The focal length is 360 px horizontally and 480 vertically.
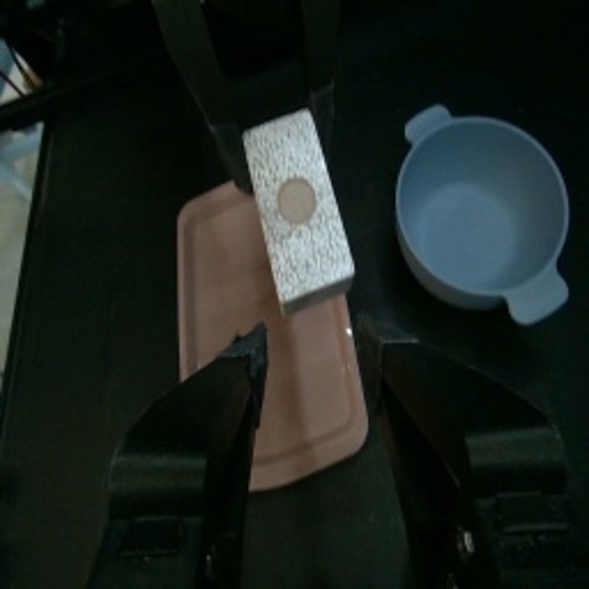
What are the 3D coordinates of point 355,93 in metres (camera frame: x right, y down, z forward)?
(0.068, -0.172, 0.414)

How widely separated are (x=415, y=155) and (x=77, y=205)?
0.394 meters

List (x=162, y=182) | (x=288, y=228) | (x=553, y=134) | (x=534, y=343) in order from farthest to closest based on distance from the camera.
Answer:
(x=162, y=182) → (x=553, y=134) → (x=534, y=343) → (x=288, y=228)

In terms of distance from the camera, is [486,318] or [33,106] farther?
[33,106]

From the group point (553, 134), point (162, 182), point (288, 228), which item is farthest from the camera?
point (162, 182)

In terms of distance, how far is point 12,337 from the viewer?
0.387m

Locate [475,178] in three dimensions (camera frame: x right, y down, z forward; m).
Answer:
(0.161, -0.077, 0.324)

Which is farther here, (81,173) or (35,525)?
(81,173)

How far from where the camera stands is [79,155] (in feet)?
1.548

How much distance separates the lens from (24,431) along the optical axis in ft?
1.138

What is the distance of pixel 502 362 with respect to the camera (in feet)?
0.941

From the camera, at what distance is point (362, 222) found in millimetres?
354

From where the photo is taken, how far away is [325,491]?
0.913 feet

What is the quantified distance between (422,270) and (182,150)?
0.308 metres

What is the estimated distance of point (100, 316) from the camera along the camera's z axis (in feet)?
1.238

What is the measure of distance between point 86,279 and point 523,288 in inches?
16.42

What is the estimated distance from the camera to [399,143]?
0.378 m

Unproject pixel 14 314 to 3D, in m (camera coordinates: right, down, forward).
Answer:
(-0.313, 0.018, 0.398)

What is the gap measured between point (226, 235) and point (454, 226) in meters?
0.219

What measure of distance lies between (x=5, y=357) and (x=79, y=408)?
0.364 ft

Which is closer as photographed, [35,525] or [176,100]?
[35,525]

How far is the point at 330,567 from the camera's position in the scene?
0.854 feet

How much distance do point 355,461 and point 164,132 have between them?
1.225ft
